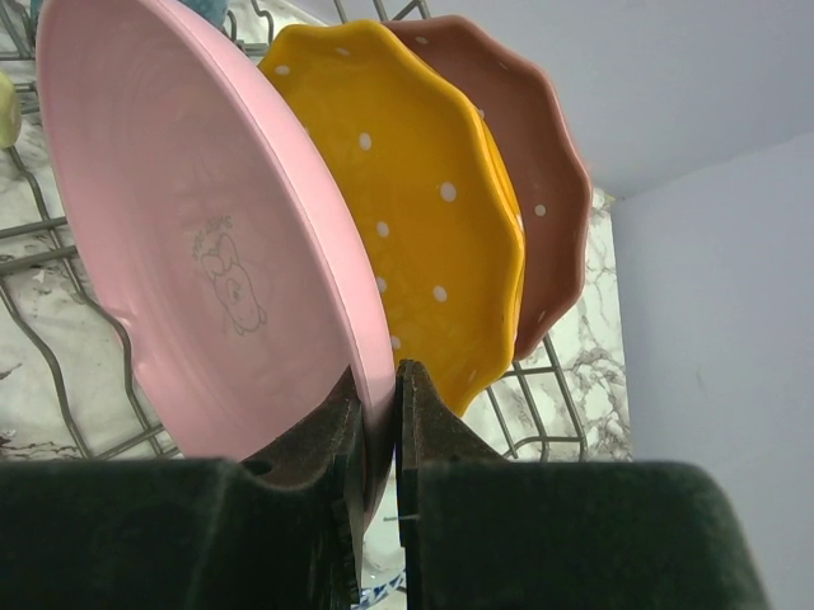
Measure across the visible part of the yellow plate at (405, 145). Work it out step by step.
Physical size ≈ 15.5 cm
Edge pixels: (339, 25), (502, 374)
Size in pixels = √((502 − 339)² + (374 − 25)²) = 385 px
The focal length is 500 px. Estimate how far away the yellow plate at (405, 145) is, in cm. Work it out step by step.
Depth = focal length × physical size ÷ size in pixels = 500 × 15.5 ÷ 385 = 20.1 cm
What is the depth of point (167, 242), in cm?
19.5
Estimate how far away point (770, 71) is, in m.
0.452
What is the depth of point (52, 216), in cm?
25.2
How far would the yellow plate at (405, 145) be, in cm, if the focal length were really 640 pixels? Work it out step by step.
Depth = focal length × physical size ÷ size in pixels = 640 × 15.5 ÷ 385 = 25.8 cm
